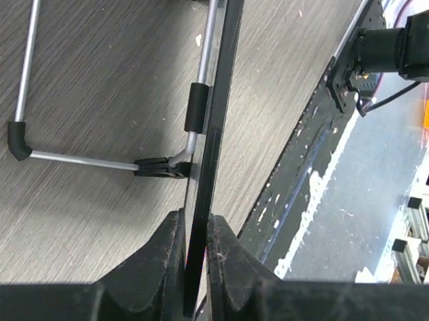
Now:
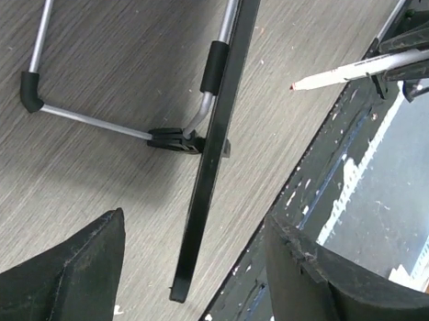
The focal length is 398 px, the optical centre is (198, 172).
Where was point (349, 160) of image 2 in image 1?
[314, 172]
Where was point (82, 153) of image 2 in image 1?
[61, 189]
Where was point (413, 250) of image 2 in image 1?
[376, 252]
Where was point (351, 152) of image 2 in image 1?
[315, 165]
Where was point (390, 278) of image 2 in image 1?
[356, 280]
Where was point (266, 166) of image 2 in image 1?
[238, 185]
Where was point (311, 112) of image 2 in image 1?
[278, 130]
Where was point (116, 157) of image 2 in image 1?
[95, 189]
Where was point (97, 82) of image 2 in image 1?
[74, 117]
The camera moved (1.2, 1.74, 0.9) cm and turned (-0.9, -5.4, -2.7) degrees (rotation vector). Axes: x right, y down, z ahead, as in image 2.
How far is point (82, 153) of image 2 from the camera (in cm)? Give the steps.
Match in image 1: (61, 189)
Lens distortion: small
Without the rotation = (61, 189) rotated by (0.9, 5.4, 2.7) degrees = (101, 177)
Disparity in y = 177 - 153 = 24 px
Pixels from centre = 177 - 172 = 5 px
Depth = (focal length * move down - pixels from centre * move ahead) / disparity = (398 * 1.74 - 5 * 0.9) / 24 = (692.52 - 4.5) / 24 = 688.02 / 24 = 28.7 cm
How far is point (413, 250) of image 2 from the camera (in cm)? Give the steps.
Match in image 1: (376, 252)
Lens distortion: small
Without the rotation = (376, 252) rotated by (0.9, 5.4, 2.7) degrees = (418, 259)
Disparity in y = 259 - 250 = 9 px, too small to triangulate
Estimated depth ~ 76.1 cm
